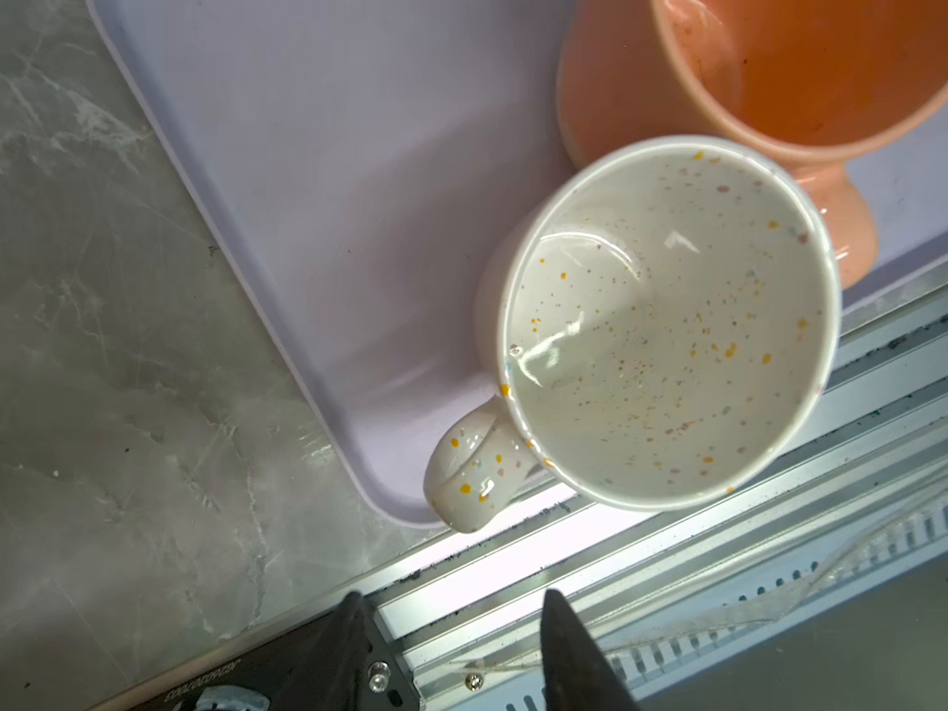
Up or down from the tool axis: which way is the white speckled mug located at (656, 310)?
You'd move up.
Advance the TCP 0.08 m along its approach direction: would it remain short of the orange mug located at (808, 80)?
yep
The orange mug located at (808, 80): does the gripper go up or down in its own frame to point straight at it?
Go up.
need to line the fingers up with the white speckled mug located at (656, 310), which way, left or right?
The answer is right.
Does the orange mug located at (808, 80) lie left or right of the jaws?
I'm going with right.
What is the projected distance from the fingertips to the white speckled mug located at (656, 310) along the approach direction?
Something like 118 mm.
